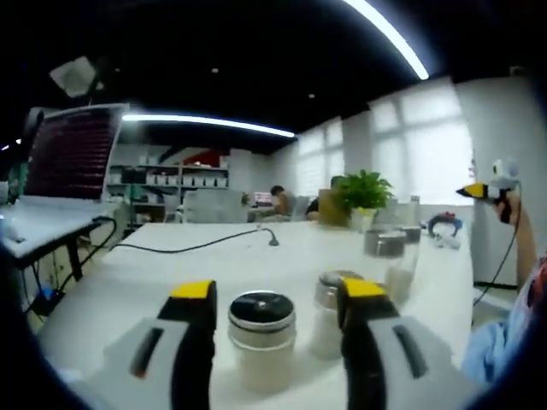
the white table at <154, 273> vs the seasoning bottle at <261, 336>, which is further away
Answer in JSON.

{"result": "white table"}

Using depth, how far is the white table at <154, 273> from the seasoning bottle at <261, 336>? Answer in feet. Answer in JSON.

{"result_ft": 1}

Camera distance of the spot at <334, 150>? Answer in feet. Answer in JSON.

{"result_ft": 11}

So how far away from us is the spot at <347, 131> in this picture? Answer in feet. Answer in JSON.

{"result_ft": 10}

